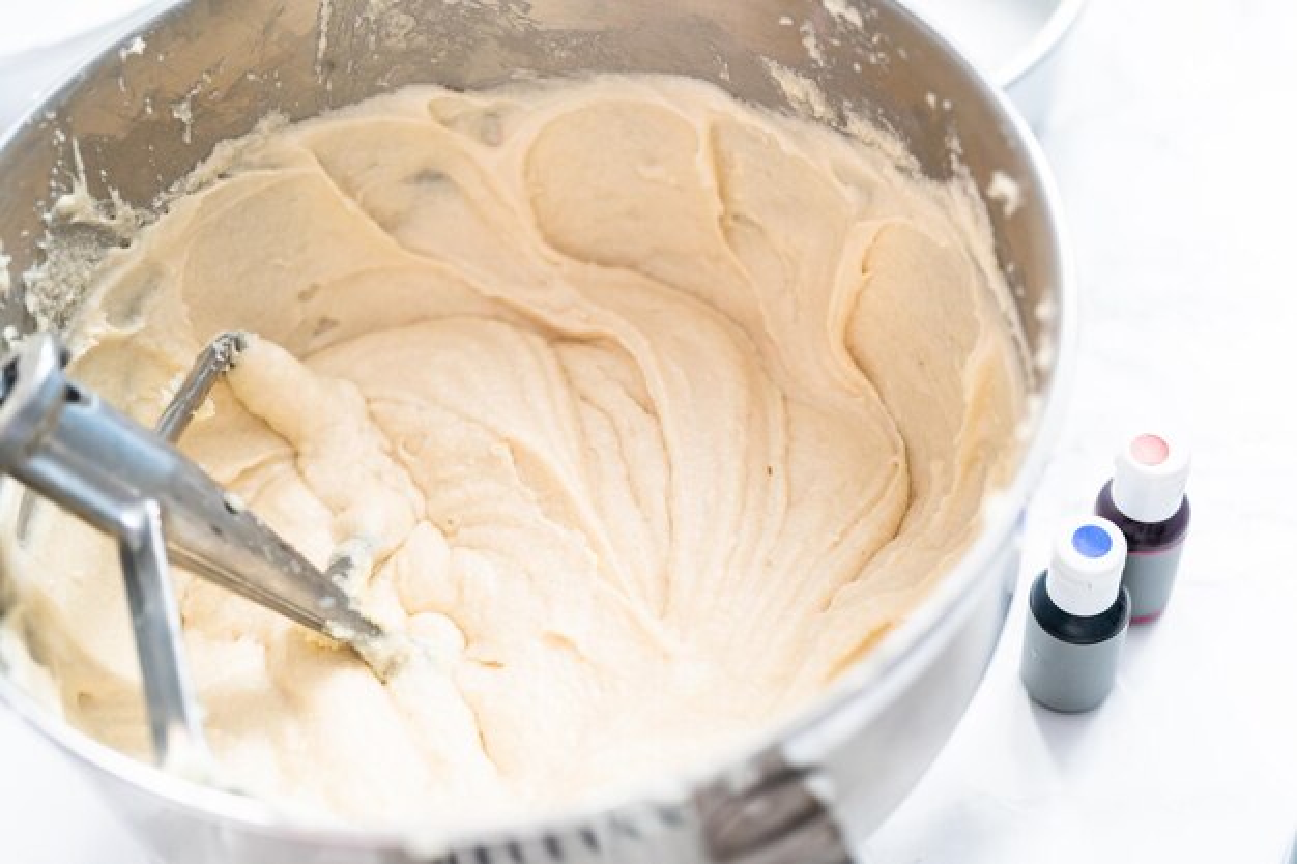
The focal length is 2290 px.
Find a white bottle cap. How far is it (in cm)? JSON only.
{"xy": [1086, 566], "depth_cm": 56.5}
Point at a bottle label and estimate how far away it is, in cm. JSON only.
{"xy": [1150, 579], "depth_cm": 61.0}
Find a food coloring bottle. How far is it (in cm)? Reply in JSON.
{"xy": [1078, 618], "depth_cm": 58.7}
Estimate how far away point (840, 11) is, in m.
0.572
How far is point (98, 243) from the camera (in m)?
0.602
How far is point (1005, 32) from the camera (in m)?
0.722
